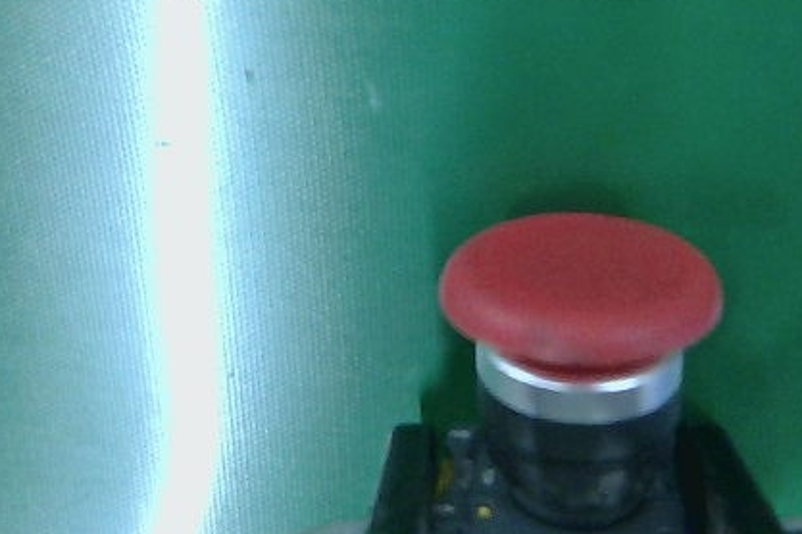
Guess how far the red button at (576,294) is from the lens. The red button at (576,294) sits about 0.122 metres away.
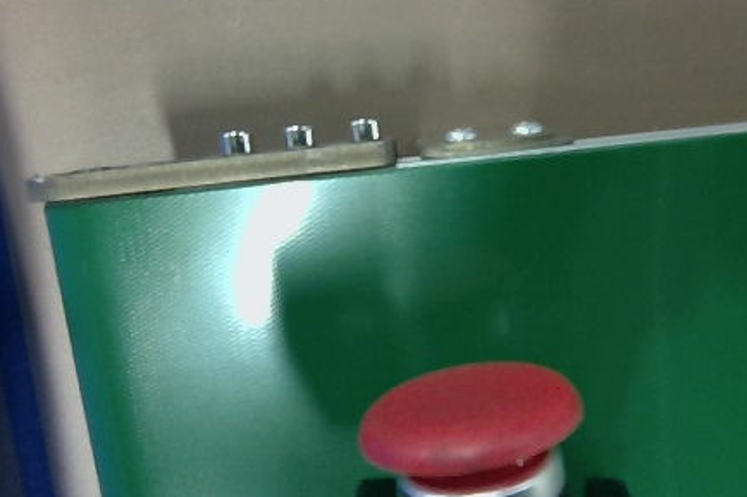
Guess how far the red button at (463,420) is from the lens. The red button at (463,420) sits about 0.145 metres away.
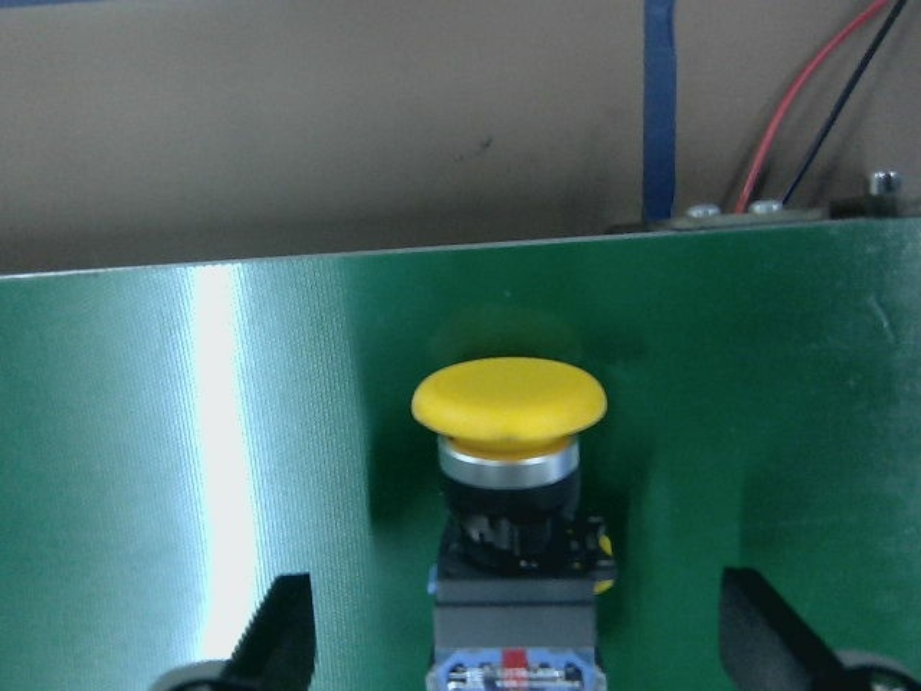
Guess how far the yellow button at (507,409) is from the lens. The yellow button at (507,409) sits about 0.138 metres away.
